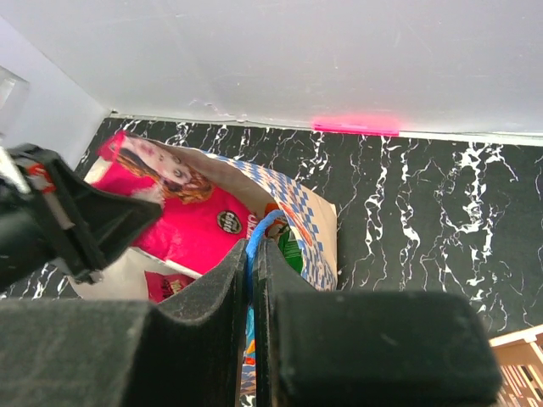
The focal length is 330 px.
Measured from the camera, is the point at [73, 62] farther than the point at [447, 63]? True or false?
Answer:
true
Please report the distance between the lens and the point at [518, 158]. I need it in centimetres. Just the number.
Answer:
49.7
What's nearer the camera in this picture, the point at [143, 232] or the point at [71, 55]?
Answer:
point at [143, 232]
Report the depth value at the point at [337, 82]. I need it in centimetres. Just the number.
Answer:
54.8
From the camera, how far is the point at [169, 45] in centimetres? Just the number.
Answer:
59.9
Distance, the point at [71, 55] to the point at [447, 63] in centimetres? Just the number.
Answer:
74.0
